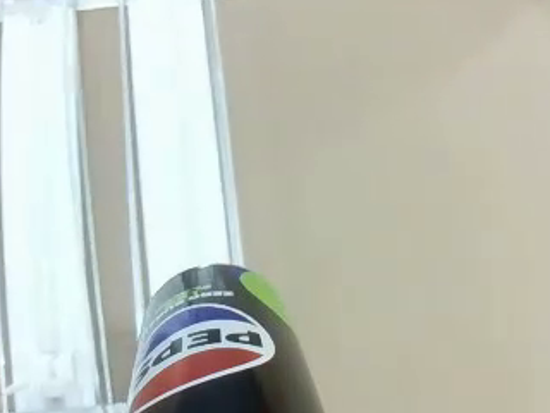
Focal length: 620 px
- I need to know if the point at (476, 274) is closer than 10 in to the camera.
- No.
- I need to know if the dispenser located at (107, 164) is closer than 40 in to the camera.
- Yes.
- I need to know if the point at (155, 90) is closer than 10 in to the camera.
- No.
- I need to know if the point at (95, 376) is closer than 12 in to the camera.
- No.
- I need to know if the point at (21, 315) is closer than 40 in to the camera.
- Yes.
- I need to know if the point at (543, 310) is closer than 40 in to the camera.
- Yes.
